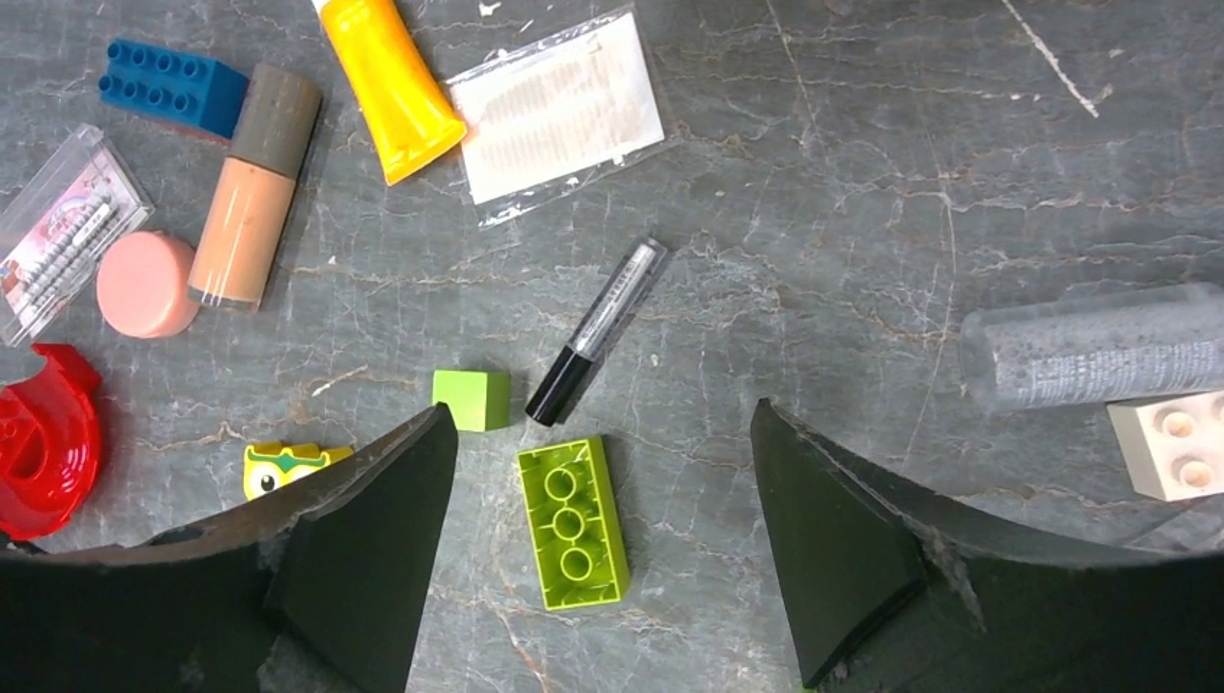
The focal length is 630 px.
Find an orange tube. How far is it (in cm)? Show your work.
Position in the image: (419, 129)
Endpoints: (354, 92), (424, 63)
Size in pixels = √((424 − 354)² + (92 − 63)²) = 76 px
True size ≈ 3.6 cm
Distance from the camera = focal length × true size ÷ size in pixels = 630 × 3.6 ÷ 76 = 29.8 cm
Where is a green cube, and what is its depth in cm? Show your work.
Position in the image: (474, 390)
Endpoints: (432, 399), (508, 402)
Size in pixels = √((508 − 432)² + (402 − 399)²) = 76 px
True size ≈ 3.2 cm
Distance from the camera = focal length × true size ÷ size in pixels = 630 × 3.2 ÷ 76 = 26.5 cm
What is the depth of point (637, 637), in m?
0.260
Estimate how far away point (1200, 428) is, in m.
0.199
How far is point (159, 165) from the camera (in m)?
0.338
